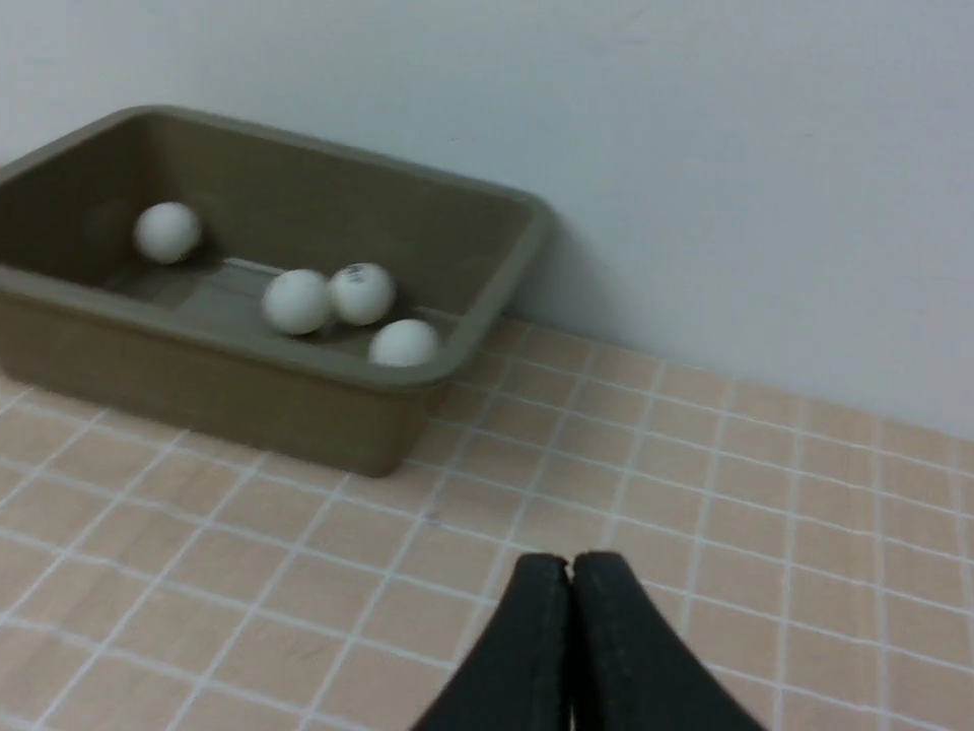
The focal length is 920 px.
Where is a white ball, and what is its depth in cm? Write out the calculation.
Location: (166, 235)
Endpoints: (167, 202), (167, 263)
Size in the image = 263 − 202 = 61 px
Actual size ≈ 4.0 cm
Depth = focal length × actual size / size in the image = 920 × 4.0 / 61 = 60.3 cm
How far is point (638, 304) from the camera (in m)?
0.62
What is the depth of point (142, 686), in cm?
37.9
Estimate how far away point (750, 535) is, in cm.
50.1
